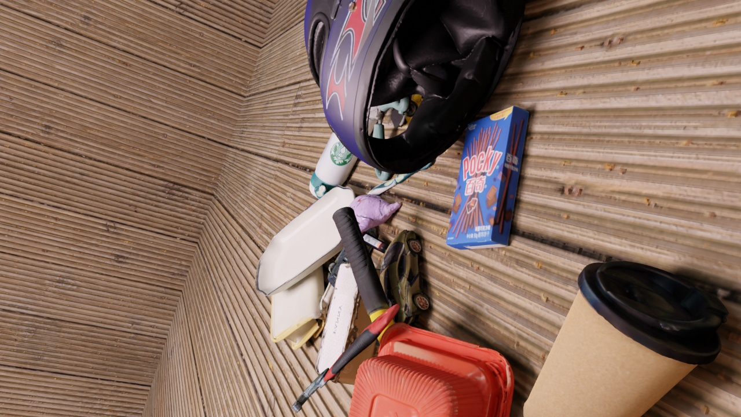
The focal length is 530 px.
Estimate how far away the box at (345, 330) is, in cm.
77.0
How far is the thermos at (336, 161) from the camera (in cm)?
100.5
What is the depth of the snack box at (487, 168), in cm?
60.8
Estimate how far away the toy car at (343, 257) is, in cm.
86.5
